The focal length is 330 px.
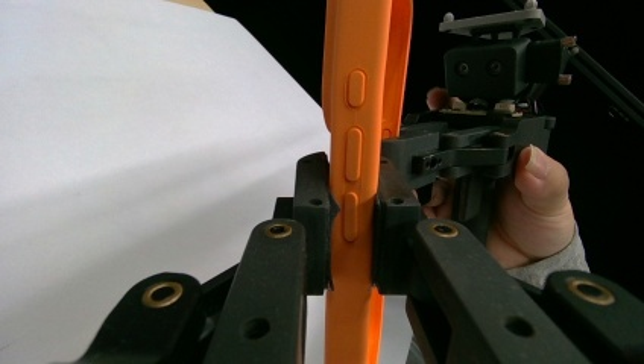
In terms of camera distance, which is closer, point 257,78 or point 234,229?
point 234,229

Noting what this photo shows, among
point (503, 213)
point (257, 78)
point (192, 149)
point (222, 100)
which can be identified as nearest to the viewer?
point (503, 213)

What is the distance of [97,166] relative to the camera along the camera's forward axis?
0.228 metres

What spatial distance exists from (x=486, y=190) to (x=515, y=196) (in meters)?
0.018

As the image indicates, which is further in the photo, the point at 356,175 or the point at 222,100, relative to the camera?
the point at 222,100

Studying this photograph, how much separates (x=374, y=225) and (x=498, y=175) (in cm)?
9.4

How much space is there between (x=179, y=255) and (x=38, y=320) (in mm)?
80

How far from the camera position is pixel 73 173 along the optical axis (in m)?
0.214

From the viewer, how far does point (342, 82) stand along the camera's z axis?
0.269 ft

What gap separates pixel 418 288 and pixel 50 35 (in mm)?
353

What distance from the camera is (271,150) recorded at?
1.238ft

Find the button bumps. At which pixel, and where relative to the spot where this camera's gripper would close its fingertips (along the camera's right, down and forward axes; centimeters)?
(351, 220), offset (-0.2, 0.8, -2.3)

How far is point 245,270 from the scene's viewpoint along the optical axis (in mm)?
63

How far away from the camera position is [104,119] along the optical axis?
0.844 feet

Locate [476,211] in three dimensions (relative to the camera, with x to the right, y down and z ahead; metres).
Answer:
(0.088, 0.017, 0.188)

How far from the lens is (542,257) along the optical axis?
21.8cm

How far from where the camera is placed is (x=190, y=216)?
251mm

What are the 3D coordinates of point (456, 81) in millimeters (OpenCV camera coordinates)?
(86, -65, 209)
